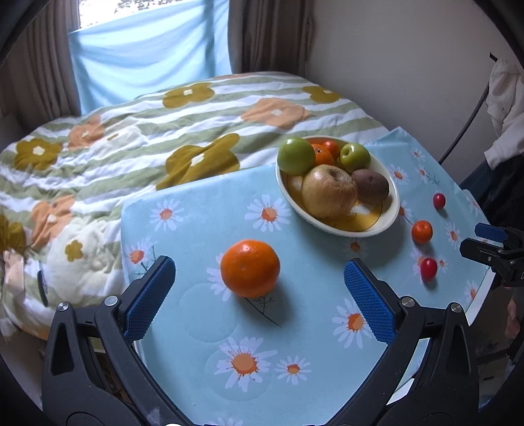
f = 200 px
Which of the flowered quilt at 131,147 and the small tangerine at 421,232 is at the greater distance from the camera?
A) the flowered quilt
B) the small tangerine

A

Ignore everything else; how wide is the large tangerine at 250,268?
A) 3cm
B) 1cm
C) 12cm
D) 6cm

D

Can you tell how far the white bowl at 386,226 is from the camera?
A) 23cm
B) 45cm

A

